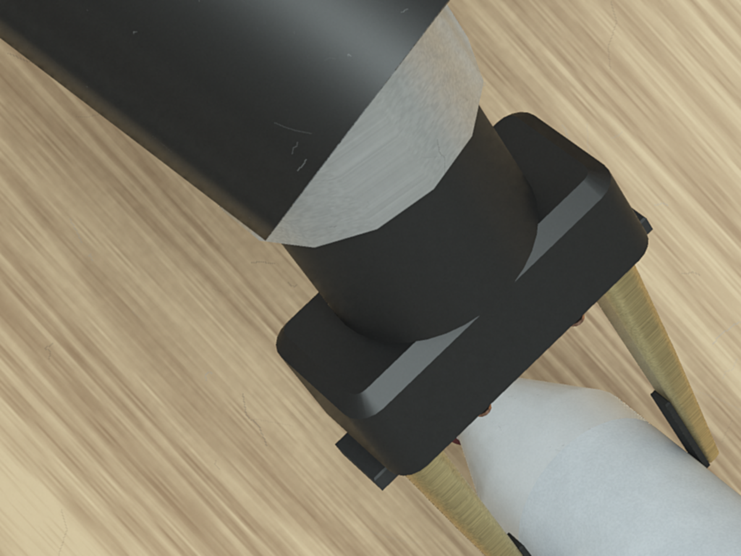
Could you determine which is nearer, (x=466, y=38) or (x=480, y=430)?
(x=466, y=38)

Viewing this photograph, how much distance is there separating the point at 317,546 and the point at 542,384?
0.570 ft

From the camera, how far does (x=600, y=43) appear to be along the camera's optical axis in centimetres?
96.4

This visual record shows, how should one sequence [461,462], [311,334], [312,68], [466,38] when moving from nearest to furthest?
[312,68]
[466,38]
[311,334]
[461,462]

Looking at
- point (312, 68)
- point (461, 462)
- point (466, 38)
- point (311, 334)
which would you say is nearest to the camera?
point (312, 68)

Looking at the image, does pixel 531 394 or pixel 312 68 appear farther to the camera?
pixel 531 394

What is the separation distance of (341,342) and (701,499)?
0.435 ft

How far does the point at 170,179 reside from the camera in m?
0.97

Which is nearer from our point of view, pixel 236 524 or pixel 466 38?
pixel 466 38

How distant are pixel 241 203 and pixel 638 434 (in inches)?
9.26

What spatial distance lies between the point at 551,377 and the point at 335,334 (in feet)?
0.92

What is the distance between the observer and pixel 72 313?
97.0 centimetres

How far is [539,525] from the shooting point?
0.79 m

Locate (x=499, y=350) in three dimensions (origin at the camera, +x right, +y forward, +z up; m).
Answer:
(0.033, 0.700, -0.018)

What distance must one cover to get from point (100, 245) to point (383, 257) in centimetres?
32.6

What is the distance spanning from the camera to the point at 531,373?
3.185 ft

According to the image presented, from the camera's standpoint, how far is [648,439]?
79.8 centimetres

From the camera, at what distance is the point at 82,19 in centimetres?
58.1

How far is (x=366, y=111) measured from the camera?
24.27 inches

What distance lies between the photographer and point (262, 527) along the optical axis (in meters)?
0.97

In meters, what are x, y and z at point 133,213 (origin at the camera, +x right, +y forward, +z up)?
(-0.083, 0.968, 0.023)

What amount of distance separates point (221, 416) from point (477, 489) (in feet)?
0.56

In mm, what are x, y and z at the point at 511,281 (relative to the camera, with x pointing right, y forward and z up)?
(35, 680, -1)
